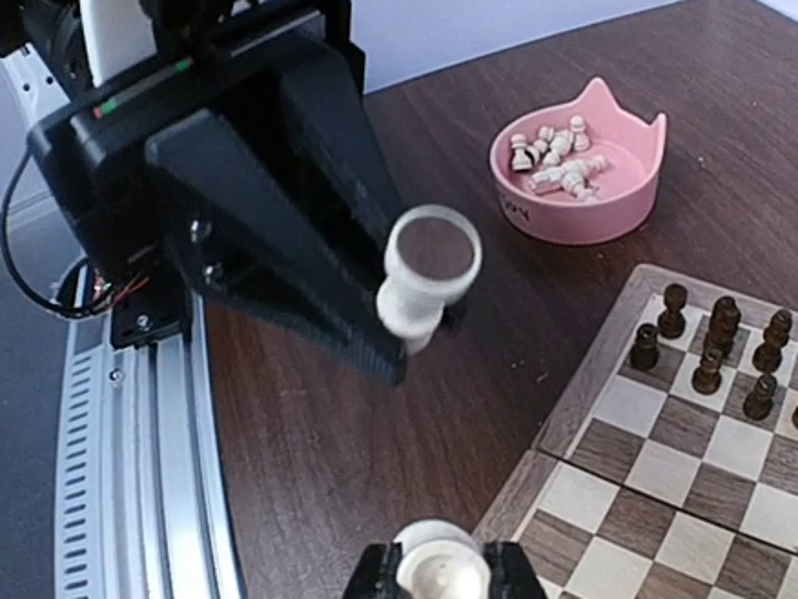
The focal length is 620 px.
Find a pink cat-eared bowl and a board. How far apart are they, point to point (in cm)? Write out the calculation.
Pink cat-eared bowl: pixel (558, 219), depth ≈ 41.5 cm
Board: pixel (707, 543), depth ≈ 24.1 cm
Difference in the image plane ≈ 15.9 cm
Depth difference = 41.5 − 24.1 = 17.4 cm
Distance = √(difference in the image plane² + depth difference²) = √(15.9² + 17.4²) = 23.6 cm
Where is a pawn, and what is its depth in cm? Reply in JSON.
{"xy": [644, 355], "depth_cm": 31.3}
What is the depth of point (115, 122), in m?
0.13
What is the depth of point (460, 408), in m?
0.35
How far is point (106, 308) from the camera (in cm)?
46.1
